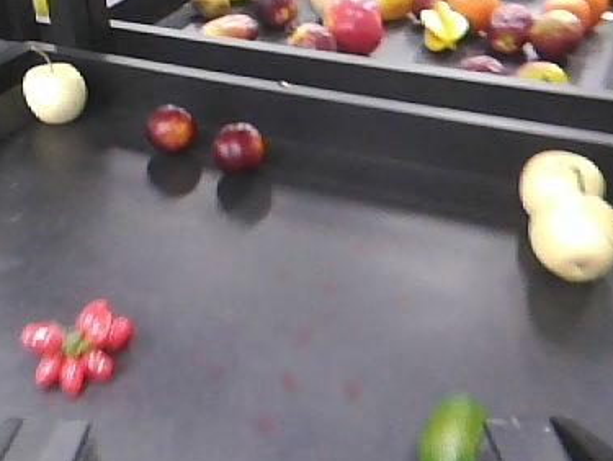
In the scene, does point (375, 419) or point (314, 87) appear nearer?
point (375, 419)

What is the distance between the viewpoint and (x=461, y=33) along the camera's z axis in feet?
4.242

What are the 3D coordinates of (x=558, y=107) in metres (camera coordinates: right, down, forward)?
(0.313, -0.153, 1.024)

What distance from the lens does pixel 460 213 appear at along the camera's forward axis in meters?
0.916

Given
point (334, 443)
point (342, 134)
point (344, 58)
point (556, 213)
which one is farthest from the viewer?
point (344, 58)

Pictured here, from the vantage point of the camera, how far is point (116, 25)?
48.48 inches

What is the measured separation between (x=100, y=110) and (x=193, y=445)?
2.182 ft

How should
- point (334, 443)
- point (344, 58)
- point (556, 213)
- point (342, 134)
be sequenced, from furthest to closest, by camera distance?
point (344, 58) → point (342, 134) → point (556, 213) → point (334, 443)

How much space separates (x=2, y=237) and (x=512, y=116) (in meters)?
0.641

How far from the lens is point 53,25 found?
1166 mm

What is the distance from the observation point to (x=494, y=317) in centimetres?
75.5

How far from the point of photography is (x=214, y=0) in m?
1.440

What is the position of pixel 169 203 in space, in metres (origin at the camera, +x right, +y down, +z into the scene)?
(-0.160, -0.031, 0.934)

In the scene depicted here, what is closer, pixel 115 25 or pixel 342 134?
pixel 342 134

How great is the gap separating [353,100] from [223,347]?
1.392 ft

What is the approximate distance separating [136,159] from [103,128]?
106 mm

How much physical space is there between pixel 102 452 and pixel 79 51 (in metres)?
0.735

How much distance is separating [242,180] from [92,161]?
7.94 inches

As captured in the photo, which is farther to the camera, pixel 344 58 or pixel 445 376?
pixel 344 58

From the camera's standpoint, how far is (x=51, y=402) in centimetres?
65.6

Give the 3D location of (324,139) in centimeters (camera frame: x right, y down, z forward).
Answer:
(2.3, -11.7, 104.7)

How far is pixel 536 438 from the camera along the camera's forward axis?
0.362 feet

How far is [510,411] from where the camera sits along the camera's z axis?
2.077 ft
